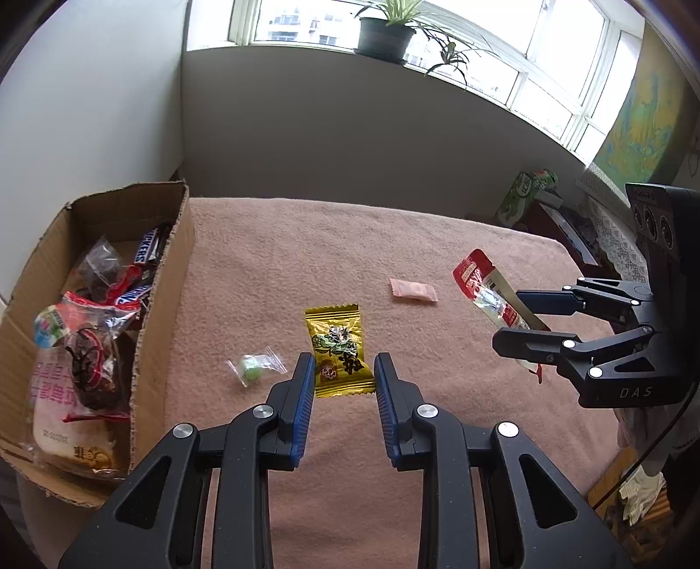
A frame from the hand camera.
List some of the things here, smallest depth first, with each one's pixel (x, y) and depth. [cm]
yellow snack packet: [335, 332], 12.7 cm
Snickers bar: [136, 295], 14.2 cm
clear red snack package: [472, 275], 15.7 cm
Snickers bar: [150, 250], 18.9 cm
pink candy packet: [400, 288], 25.3 cm

